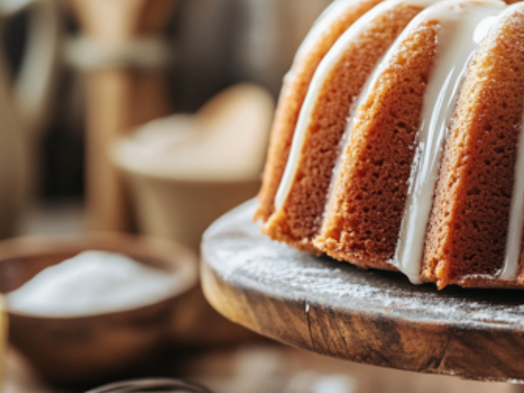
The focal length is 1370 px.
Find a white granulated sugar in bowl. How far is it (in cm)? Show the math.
Pixel: (92, 286)
Endpoints: (8, 297), (175, 278)
Size in pixels = √((175 − 8)² + (297 − 278)²) = 168 px
Real size ≈ 9.3 cm
Depth = focal length × real size / size in pixels = 1370 × 9.3 / 168 = 75.8 cm
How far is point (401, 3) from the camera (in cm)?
57.9
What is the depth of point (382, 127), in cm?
55.5
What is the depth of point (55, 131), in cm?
123.3
